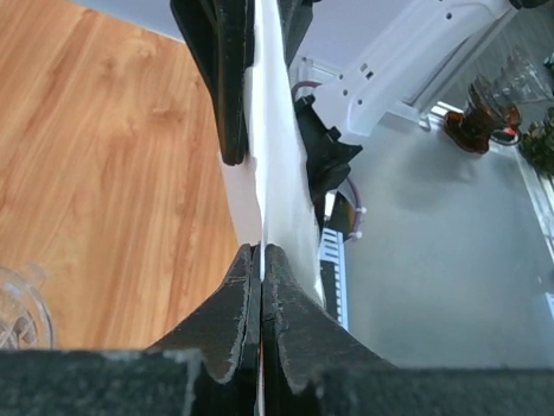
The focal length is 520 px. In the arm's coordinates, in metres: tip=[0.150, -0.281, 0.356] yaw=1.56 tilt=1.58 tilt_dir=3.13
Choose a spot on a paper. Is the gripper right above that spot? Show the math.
Paper: at (288, 231)
Where the gripper would land: (260, 255)
Error right in the picture ≈ 0.003 m
Error up in the picture ≈ 0.000 m
Picture right, in the arm's axes = (cos(yaw), sin(yaw)) = (cos(1.56), sin(1.56)) = (0.011, 1.000)
Picture up, in the arm's axes = (-sin(yaw), cos(yaw)) = (-1.000, 0.011)
Move = error right × picture right + error up × picture up = 0.003 × (0.011, 1.000) + 0.000 × (-1.000, 0.011) = (0.000, 0.003) m
Target = tip + move = (0.150, -0.281) + (0.000, 0.003) = (0.150, -0.278) m
Distance to move = √(0.000² + 0.003²) = 0.003 m
Lined up (within 0.02 m)? 0.003 < 0.02, so yes
